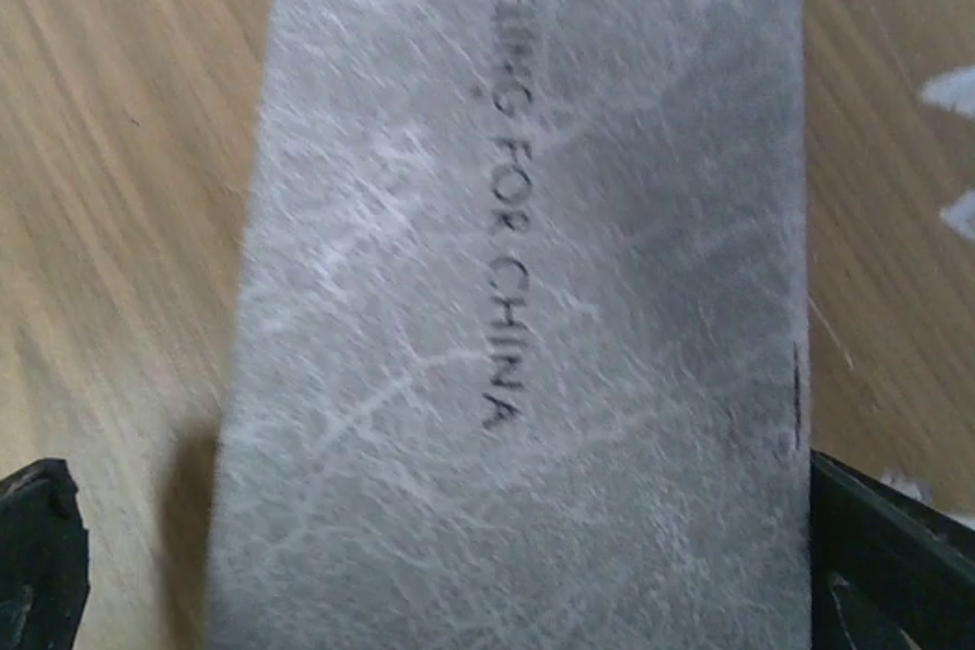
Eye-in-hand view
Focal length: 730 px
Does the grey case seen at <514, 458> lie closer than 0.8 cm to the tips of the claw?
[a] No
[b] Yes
[a]
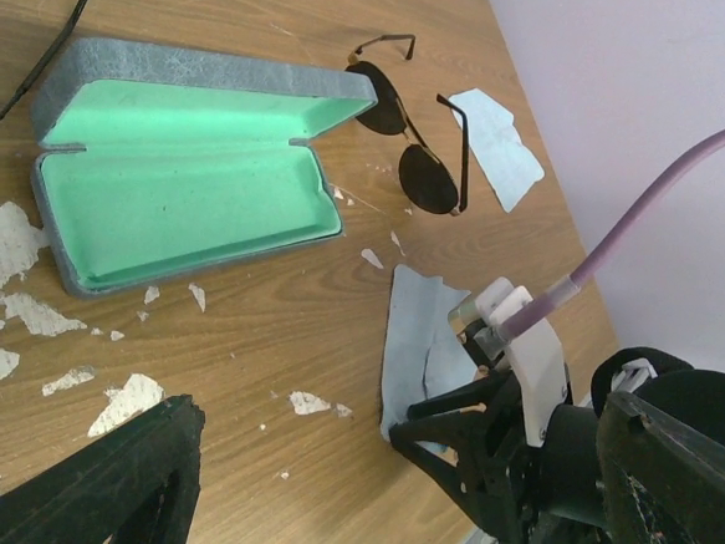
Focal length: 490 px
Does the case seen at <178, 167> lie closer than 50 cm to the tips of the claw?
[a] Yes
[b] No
[a]
